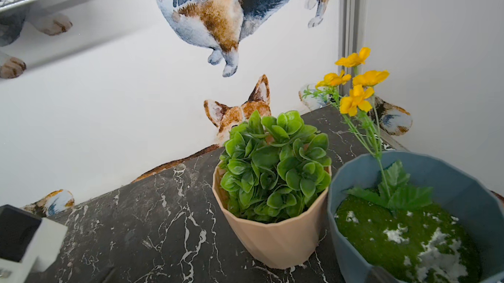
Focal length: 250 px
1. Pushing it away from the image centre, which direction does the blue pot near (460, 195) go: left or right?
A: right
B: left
A
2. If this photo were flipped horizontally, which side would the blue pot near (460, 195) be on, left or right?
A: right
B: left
B
